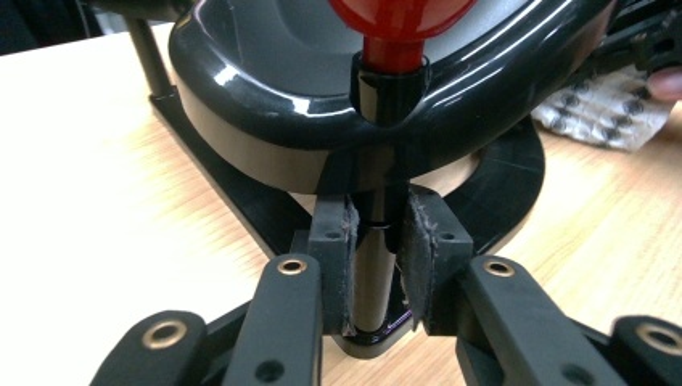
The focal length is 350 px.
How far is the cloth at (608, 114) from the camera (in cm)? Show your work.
Real span ≈ 6.1 cm
Edge pixels: (578, 84), (639, 146)
Span in pixels = √((639 − 578)² + (146 − 84)²) = 87 px
Depth = focal length × real span ÷ span in pixels = 350 × 6.1 ÷ 87 = 24.5 cm
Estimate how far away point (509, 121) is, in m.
0.085
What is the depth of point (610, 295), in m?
0.164
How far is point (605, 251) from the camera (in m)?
0.183
